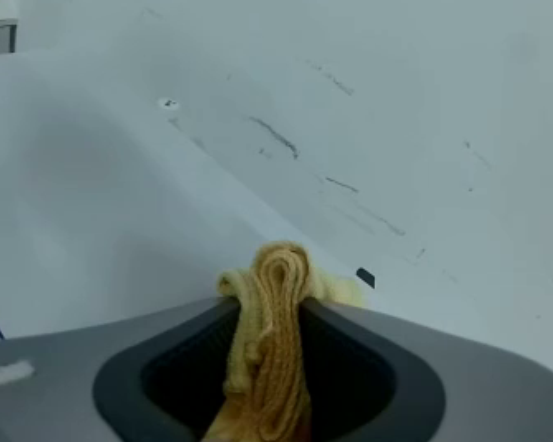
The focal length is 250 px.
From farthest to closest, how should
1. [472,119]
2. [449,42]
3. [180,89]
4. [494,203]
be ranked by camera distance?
[180,89] → [494,203] → [472,119] → [449,42]

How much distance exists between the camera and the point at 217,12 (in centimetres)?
24.8

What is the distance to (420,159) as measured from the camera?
0.794 ft

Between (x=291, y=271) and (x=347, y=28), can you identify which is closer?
(x=291, y=271)

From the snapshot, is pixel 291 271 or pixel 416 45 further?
pixel 416 45

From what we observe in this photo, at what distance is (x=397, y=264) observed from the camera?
315mm

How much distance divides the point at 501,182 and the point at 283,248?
0.264 metres

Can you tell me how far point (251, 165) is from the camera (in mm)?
338

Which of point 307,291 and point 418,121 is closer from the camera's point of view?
point 307,291

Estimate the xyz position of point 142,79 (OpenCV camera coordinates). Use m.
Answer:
(-0.231, -0.235, 0.350)

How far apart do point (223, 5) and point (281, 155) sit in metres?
0.213

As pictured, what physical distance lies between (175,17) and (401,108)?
0.334 metres

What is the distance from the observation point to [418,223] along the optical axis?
0.276 meters

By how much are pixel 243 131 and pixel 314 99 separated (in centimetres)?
10.7

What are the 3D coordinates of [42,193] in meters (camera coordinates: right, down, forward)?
(-0.293, -0.023, 0.242)

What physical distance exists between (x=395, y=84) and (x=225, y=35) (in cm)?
21.8

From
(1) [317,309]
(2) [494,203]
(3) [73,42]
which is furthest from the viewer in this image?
(3) [73,42]

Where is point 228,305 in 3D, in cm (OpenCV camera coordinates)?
(-2.0, 3.6, 10.4)

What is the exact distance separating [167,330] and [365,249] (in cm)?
29.0

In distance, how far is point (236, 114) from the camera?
0.309 m

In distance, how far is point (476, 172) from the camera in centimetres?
22.1

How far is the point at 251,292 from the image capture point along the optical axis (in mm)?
108

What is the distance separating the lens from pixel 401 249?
0.302 meters
